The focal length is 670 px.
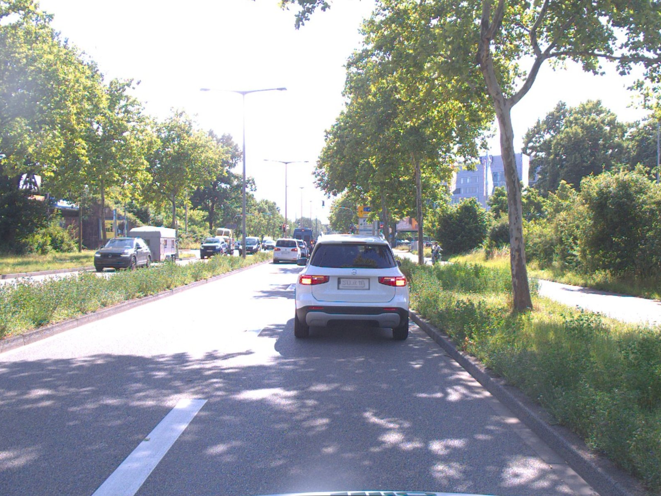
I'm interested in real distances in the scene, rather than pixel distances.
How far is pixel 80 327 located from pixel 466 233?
163 ft

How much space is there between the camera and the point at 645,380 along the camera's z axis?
5802 millimetres

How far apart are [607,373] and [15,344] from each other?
25.0 ft

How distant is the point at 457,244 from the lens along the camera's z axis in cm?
5897

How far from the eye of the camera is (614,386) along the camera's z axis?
6438 millimetres

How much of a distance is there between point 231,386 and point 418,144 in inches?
731

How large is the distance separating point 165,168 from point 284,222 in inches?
807

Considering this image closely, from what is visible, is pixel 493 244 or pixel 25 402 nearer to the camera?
pixel 25 402

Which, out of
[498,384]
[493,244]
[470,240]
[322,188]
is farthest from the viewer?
[322,188]

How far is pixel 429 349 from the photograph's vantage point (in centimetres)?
977

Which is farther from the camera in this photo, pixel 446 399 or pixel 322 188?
pixel 322 188

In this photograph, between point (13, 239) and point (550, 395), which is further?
point (13, 239)

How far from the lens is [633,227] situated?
78.2 feet

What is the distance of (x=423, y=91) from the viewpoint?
56.1 feet

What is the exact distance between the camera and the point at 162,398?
6540 mm

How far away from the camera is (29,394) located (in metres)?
6.66

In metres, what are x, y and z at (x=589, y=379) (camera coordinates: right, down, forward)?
(2.36, 1.14, 6.03)

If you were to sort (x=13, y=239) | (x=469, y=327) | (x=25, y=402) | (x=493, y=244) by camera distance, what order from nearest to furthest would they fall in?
(x=25, y=402)
(x=469, y=327)
(x=493, y=244)
(x=13, y=239)

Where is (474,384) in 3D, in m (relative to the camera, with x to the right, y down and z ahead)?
(1.61, 1.45, 7.41)

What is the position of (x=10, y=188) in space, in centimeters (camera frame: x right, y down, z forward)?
(-2477, -439, 5233)

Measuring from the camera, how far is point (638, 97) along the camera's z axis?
14.6 meters

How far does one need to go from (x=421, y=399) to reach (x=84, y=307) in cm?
780

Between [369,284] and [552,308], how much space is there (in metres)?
5.65
